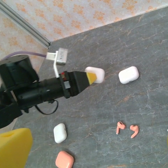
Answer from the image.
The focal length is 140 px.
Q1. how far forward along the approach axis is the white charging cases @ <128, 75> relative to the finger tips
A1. ~301 mm.

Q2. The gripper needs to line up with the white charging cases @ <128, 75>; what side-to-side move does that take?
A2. Right by 86 mm.

